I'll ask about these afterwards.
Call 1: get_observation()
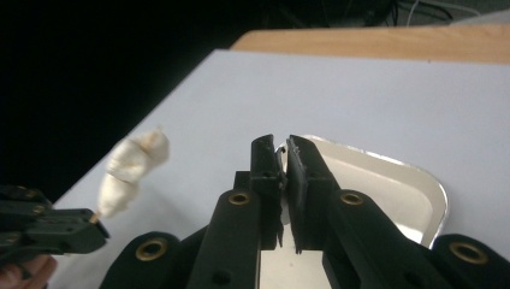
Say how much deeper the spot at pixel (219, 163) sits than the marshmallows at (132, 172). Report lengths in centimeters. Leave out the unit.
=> 20
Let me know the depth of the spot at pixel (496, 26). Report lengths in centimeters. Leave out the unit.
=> 30
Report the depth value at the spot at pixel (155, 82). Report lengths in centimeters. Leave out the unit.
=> 99
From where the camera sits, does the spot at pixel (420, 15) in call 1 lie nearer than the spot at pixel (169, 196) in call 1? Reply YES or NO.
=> NO.
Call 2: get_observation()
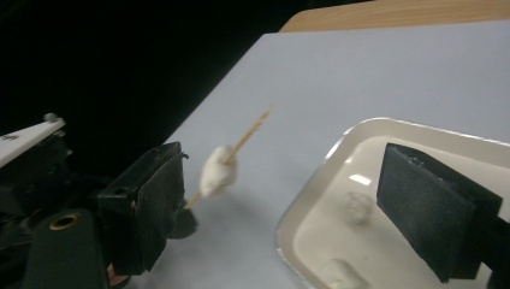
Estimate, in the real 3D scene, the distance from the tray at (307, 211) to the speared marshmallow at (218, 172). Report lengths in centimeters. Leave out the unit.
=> 12
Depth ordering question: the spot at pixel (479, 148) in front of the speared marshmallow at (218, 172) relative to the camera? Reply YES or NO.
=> NO.
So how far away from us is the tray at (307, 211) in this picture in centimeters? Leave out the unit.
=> 23
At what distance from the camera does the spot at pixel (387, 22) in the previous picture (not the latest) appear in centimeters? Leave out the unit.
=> 140
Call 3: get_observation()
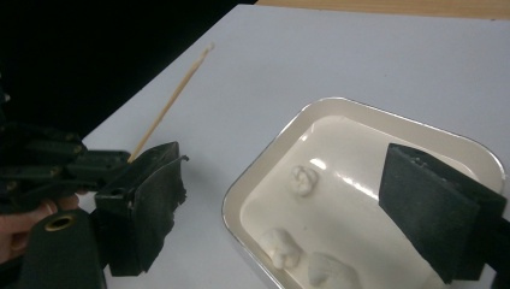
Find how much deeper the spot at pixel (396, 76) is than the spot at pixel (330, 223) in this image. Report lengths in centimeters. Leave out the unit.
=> 6
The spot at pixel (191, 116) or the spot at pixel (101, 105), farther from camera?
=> spot at pixel (101, 105)
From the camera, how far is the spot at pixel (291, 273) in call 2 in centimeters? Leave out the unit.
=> 21
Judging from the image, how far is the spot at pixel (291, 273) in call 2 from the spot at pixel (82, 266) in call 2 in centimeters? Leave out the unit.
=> 19
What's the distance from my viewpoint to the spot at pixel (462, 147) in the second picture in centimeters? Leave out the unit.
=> 19
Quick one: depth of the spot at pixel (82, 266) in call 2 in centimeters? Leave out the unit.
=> 5
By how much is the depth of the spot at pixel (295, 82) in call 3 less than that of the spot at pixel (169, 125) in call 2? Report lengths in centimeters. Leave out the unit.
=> 68
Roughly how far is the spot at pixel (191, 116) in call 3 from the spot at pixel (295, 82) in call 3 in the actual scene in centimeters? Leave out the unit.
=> 14
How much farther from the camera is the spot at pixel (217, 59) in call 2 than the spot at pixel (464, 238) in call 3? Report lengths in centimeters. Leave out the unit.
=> 97
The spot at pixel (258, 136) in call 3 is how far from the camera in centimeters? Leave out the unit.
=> 27
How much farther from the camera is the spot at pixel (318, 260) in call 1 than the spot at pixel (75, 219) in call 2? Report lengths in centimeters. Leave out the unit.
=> 14
